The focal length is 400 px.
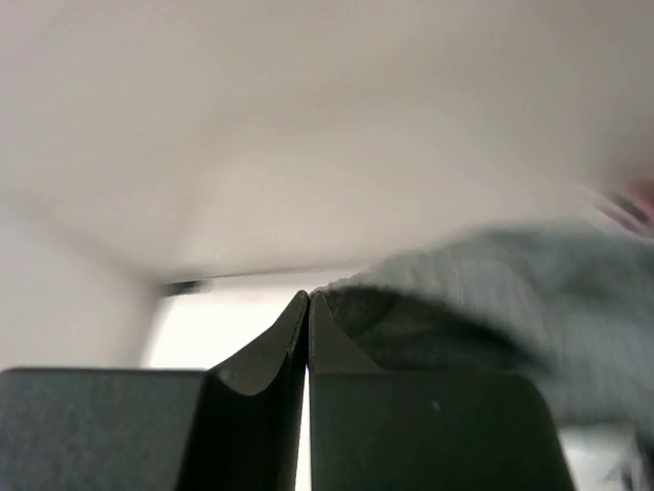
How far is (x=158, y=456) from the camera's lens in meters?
0.029

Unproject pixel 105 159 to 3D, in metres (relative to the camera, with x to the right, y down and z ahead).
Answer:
(-0.314, -0.131, 0.562)

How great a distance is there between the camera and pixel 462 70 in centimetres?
33.3

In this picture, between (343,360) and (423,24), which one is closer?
(343,360)

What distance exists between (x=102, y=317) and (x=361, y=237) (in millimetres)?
633

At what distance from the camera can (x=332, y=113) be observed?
0.404 meters

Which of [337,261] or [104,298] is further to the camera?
[104,298]

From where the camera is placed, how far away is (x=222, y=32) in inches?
13.55

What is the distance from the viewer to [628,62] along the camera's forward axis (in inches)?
11.82

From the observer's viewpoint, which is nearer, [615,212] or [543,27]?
[543,27]

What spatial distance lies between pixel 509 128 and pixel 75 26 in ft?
1.375

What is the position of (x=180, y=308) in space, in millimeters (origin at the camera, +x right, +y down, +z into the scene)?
(-352, 136, 955)

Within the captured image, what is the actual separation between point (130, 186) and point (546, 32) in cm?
57.6

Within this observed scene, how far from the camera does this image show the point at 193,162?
20.85 inches

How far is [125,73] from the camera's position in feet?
1.344

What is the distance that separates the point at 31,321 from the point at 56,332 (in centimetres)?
5.2

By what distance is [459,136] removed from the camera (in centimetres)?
40.0

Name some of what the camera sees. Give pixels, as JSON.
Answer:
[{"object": "grey cloth", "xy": [480, 307]}]
